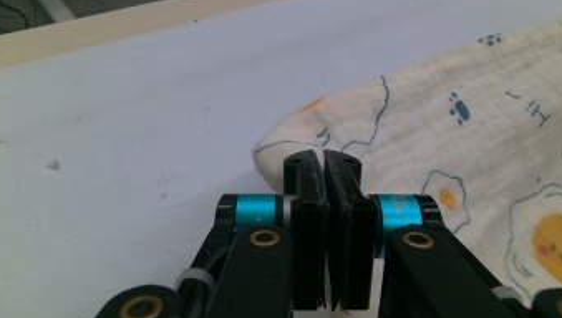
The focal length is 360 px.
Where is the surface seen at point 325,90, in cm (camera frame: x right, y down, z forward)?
(2.9, -4.5, 23.5)

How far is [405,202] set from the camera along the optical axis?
0.083m

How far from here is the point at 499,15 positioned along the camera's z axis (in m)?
0.324

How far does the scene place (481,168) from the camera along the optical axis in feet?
0.590

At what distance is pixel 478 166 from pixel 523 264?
5.0 centimetres

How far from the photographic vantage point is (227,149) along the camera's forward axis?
19.6cm

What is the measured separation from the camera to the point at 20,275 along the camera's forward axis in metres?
0.145

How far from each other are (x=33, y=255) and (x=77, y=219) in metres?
0.021

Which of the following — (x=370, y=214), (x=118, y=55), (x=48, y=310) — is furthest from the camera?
(x=118, y=55)

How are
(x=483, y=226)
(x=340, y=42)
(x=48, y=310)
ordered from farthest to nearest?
(x=340, y=42)
(x=483, y=226)
(x=48, y=310)

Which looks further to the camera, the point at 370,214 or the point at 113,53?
the point at 113,53

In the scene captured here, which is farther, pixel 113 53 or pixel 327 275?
pixel 113 53

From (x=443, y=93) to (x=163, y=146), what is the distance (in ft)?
0.497

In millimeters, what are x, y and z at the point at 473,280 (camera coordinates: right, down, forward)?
(32, 21, 60)

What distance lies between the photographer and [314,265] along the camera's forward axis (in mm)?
80

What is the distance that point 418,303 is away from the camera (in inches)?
2.35

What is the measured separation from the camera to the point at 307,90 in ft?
0.765

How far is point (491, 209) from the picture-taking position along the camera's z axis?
0.177 meters

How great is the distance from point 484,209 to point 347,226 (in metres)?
0.131

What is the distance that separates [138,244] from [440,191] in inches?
5.51

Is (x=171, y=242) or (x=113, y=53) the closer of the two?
(x=171, y=242)

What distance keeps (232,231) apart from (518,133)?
0.178 m

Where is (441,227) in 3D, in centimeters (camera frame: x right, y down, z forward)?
(3.6, 1.5, 7.9)
